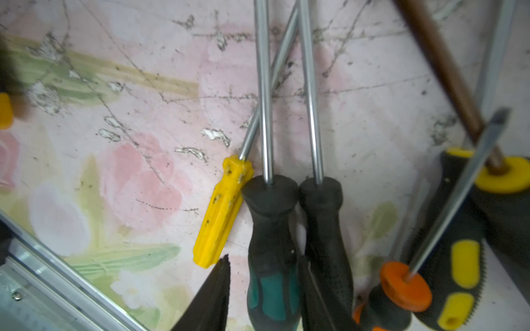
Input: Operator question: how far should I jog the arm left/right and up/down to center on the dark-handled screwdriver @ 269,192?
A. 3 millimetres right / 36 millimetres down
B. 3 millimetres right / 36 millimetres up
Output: B
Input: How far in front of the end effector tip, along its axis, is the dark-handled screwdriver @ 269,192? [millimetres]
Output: 12 millimetres
